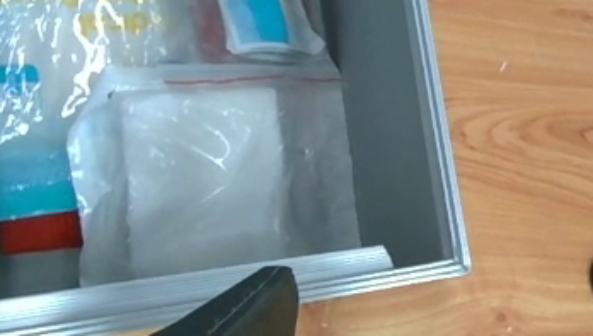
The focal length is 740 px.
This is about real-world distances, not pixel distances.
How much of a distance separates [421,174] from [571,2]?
8.06 inches

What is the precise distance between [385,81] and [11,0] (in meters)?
0.137

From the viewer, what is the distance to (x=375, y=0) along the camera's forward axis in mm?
274

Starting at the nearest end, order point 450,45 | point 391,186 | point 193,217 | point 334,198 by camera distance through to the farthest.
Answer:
point 391,186
point 193,217
point 334,198
point 450,45

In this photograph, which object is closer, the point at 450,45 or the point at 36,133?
the point at 36,133

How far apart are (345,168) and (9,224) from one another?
5.07 inches

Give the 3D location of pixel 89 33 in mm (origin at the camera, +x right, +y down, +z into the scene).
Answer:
(-75, -50, 299)

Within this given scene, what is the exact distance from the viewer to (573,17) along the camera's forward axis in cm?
38.7

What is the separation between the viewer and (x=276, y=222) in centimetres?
30.4

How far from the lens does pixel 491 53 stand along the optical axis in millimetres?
373

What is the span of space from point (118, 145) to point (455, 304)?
0.166 m

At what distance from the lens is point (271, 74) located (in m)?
0.306

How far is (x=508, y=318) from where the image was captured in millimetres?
348

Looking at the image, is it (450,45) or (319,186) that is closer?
(319,186)

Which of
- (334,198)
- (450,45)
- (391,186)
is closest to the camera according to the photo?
(391,186)

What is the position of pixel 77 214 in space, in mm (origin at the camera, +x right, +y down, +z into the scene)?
(-80, 18, 302)

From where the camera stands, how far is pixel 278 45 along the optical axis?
11.95 inches

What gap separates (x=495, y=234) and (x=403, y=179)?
0.116 meters

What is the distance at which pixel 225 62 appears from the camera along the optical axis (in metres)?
0.307

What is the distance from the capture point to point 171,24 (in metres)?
0.306

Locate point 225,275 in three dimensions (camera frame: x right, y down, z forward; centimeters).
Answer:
(-1.9, 3.1, 22.0)

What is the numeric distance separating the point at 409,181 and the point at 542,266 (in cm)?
13.9

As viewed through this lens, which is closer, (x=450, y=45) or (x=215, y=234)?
(x=215, y=234)
